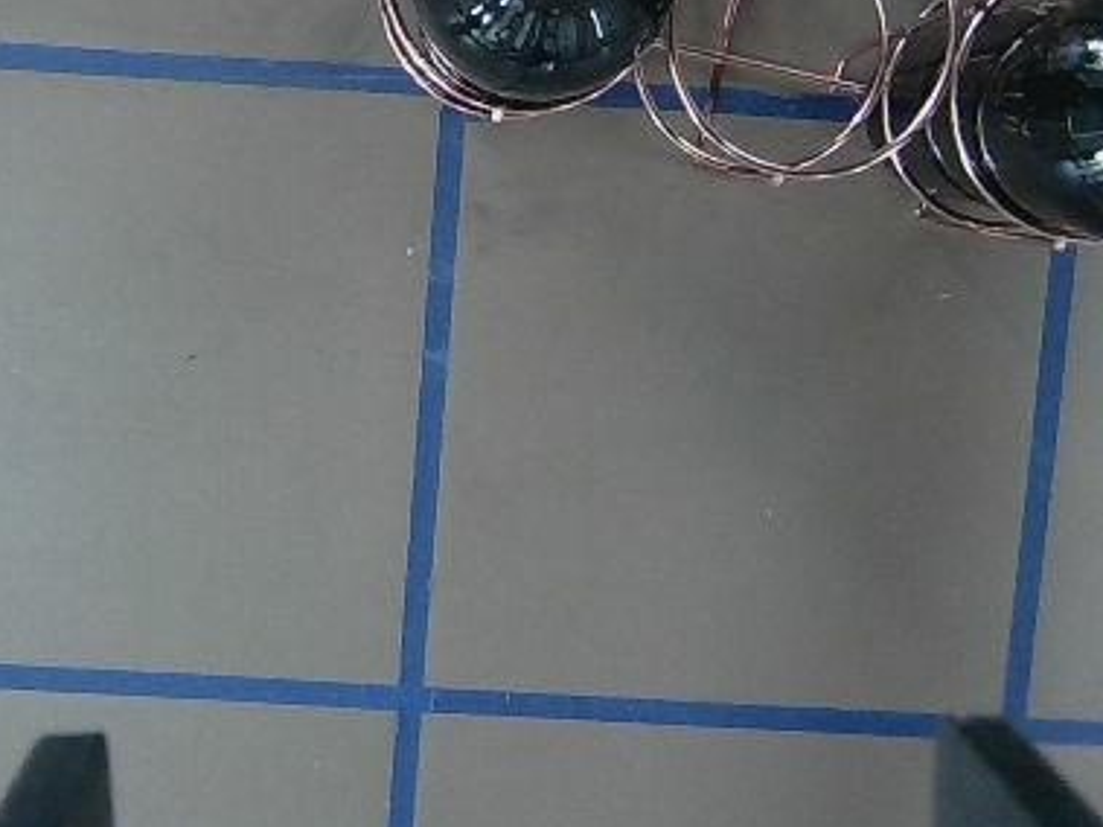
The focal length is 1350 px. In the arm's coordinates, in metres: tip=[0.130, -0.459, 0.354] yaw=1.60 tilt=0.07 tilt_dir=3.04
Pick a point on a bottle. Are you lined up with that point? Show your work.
Bottle: pixel (566, 21)
Where the gripper would land: (440, 386)
Gap right in the picture ≈ 0.028 m
Gap up in the picture ≈ 0.112 m
Picture right, in the arm's axes = (cos(yaw), sin(yaw)) = (cos(1.60), sin(1.60)) = (-0.029, 1.000)
Picture up, in the arm's axes = (-sin(yaw), cos(yaw)) = (-1.000, -0.029)
Move = gap right × picture right + gap up × picture up = 0.028 × (-0.029, 1.000) + 0.112 × (-1.000, -0.029) = (-0.113, 0.025) m
New position = tip + move = (0.130, -0.459) + (-0.113, 0.025) = (0.017, -0.434) m
Distance to move = √((-0.113)² + 0.025²) = 0.116 m
Lined up (within 0.02 m)? 0.116 ≥ 0.02, so no
